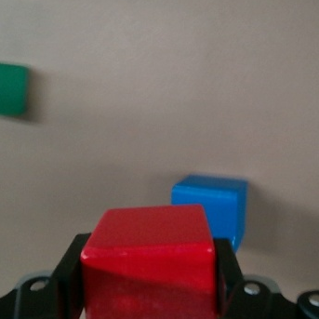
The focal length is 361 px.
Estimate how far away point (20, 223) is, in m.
0.371
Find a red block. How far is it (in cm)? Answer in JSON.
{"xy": [151, 277], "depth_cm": 13.1}
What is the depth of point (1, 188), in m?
0.376
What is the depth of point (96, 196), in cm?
34.1
